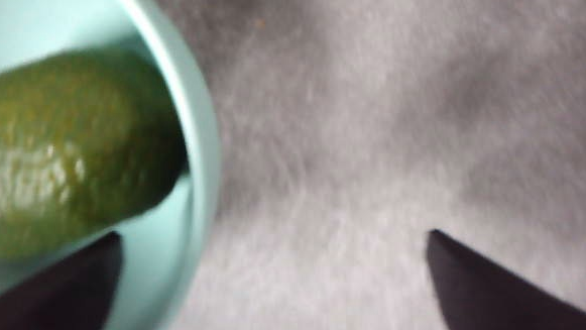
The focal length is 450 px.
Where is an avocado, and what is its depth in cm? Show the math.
Location: (65, 146)
Opposite edges: (23, 66), (82, 236)
Apparent span = sqrt((82 - 23)^2 + (236 - 66)^2) = 180 px
Real span: about 4.2 cm
Distance from the camera = focal length * real span / apparent span = 450 * 4.2 / 180 = 10.5 cm
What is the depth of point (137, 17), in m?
0.075
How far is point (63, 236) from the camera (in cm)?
10.5
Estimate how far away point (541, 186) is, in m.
0.133
